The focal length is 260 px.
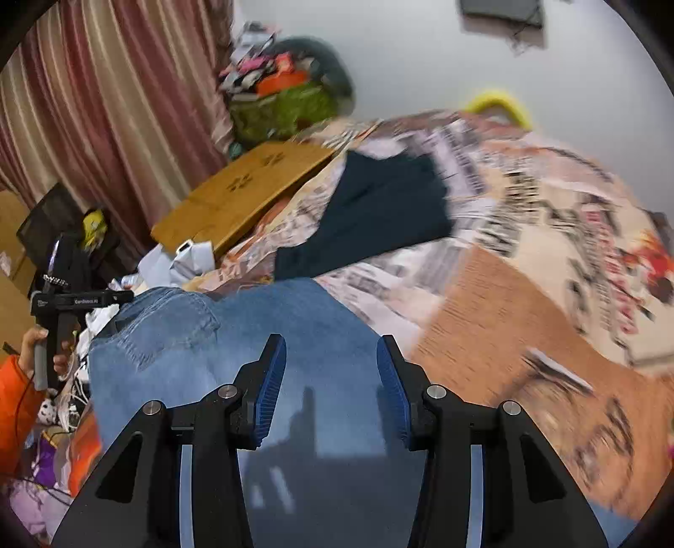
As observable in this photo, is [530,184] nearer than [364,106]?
Yes

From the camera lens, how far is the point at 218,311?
251mm

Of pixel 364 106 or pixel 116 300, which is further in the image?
pixel 364 106

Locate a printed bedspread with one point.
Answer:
(547, 210)

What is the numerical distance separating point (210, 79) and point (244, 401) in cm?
194.5

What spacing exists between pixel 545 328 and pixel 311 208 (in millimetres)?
414

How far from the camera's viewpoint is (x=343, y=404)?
0.528 ft

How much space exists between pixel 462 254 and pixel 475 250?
1.7 cm

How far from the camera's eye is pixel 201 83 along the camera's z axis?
1179 mm

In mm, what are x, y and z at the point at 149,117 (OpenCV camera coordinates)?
(-1027, -930, 1006)

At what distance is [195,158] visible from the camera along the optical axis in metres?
1.327

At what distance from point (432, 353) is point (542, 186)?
0.429 meters

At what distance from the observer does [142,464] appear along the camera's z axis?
0.040m

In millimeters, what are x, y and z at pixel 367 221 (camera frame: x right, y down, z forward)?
(54, -80, 349)

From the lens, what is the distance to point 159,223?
65.4cm

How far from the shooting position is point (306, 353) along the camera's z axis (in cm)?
19.4

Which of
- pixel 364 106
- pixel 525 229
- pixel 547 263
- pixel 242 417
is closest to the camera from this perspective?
pixel 242 417

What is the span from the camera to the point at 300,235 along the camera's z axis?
1.482 ft
